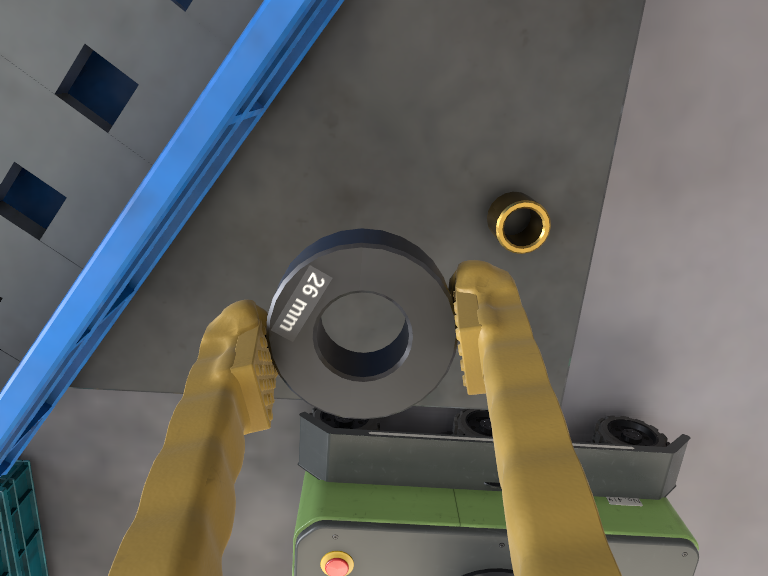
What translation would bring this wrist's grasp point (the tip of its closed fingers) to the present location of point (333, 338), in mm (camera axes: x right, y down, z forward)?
(-23, 19, 166)

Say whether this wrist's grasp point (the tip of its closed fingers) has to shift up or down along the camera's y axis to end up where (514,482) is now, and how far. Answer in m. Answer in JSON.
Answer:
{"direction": "down", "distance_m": 0.018}

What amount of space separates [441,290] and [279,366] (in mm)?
50

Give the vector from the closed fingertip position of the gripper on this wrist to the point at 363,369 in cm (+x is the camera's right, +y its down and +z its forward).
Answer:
(0.0, 1.4, -0.1)

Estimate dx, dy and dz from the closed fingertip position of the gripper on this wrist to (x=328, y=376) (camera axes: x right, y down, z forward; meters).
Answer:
(-0.010, 0.015, -0.007)

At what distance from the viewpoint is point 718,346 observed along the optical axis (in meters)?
1.00

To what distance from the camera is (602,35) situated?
11.33 inches

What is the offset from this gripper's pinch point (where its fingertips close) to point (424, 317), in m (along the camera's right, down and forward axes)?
(0.017, -0.002, -0.012)

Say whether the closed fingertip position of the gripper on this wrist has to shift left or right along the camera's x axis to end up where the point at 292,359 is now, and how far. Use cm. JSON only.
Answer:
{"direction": "left", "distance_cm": 2.0}

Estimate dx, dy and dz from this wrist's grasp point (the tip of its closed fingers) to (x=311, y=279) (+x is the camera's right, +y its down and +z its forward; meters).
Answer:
(-0.013, -0.013, -0.017)

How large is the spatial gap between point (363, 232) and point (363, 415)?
0.175ft

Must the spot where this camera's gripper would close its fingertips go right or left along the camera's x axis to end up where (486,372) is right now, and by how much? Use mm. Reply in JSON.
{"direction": "right", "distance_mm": 27}

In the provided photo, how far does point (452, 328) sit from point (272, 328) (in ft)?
0.16

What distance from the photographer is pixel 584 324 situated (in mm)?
975

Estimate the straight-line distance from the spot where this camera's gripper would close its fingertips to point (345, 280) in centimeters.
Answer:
2.1

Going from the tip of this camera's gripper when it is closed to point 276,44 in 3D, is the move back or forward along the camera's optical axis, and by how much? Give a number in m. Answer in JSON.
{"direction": "forward", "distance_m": 0.020}

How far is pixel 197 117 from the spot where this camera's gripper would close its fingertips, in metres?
0.09

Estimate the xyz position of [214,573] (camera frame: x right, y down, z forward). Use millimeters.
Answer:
(-26, 44, 90)

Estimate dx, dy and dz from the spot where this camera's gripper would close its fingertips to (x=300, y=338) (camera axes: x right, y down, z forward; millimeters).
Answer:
(-17, 4, -11)

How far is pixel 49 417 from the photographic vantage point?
100.3 cm
